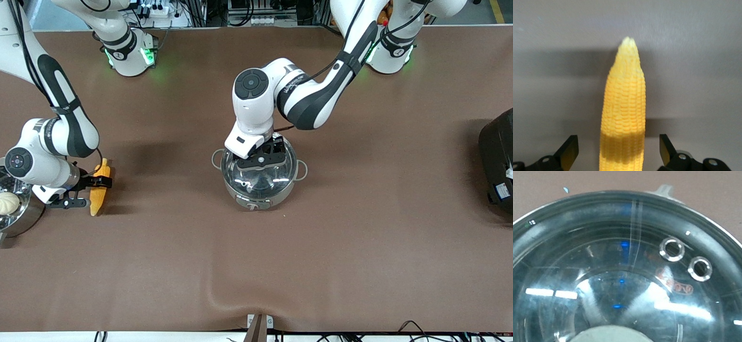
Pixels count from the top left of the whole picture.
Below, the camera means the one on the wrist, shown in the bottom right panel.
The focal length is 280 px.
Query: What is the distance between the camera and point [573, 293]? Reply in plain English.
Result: It's 199 millimetres away.
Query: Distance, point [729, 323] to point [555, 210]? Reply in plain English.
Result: About 139 millimetres.
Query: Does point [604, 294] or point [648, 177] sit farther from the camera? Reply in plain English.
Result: The more distant is point [648, 177].
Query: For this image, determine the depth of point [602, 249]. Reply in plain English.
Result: Around 195 millimetres.
